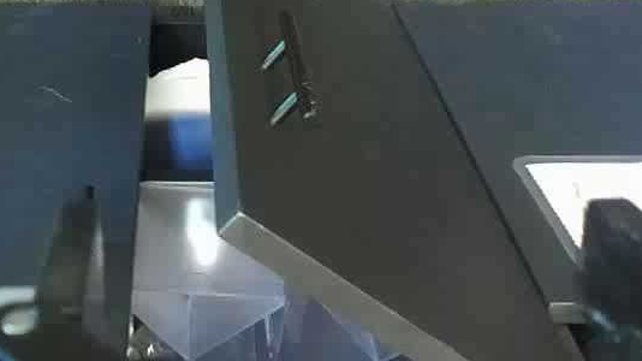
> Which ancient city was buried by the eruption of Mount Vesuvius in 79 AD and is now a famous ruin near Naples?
It was Pompeii.
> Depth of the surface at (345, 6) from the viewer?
923 millimeters
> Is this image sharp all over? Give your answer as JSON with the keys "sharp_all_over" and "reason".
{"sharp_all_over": false, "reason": "The dark shapes at the lower left and right edges look blurry."}
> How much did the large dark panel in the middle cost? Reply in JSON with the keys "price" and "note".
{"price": null, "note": "The photo doesn't show what the panel cost, so I can't tell."}
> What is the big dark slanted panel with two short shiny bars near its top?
It looks like an open cabinet door.
